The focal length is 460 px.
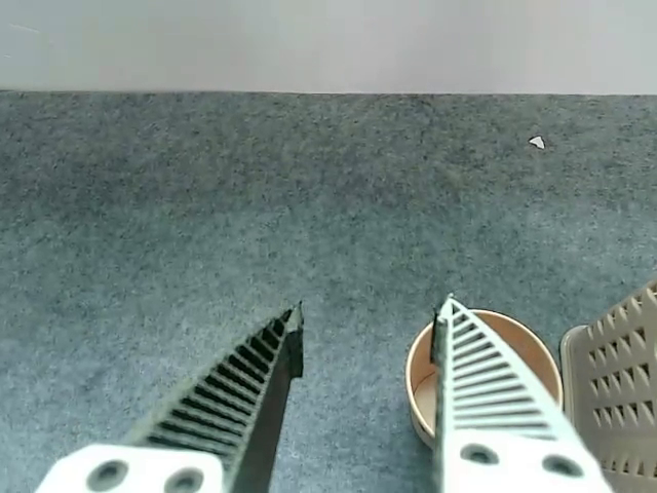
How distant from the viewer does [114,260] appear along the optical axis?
0.367 m

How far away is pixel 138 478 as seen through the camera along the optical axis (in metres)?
0.072

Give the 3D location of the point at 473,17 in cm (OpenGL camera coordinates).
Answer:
(10.3, 16.2, -33.0)

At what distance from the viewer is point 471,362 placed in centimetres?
10.2

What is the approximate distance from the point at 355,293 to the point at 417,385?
0.076 m

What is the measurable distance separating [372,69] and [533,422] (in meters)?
0.348

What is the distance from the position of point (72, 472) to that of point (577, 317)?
1.058ft

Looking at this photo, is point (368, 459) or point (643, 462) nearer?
point (643, 462)

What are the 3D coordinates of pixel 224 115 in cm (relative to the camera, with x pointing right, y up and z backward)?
(-9.1, 11.5, -40.8)

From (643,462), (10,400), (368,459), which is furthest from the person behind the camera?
(10,400)

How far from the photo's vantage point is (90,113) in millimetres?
421

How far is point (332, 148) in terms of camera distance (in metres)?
0.385

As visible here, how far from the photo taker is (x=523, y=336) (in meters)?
0.239

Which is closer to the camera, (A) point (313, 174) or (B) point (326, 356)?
(B) point (326, 356)

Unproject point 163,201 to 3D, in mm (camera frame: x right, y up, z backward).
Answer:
(-135, 37, -382)

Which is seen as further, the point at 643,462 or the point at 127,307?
the point at 127,307

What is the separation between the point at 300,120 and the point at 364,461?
0.884ft

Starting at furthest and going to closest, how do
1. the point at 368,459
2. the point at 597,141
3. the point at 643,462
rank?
the point at 597,141, the point at 368,459, the point at 643,462

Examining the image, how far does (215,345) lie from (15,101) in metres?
0.315

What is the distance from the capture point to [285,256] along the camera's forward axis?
0.354 meters

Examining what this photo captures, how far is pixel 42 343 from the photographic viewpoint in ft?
1.140

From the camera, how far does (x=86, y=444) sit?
12.52 inches

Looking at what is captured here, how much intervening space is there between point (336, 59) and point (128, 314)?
0.258m
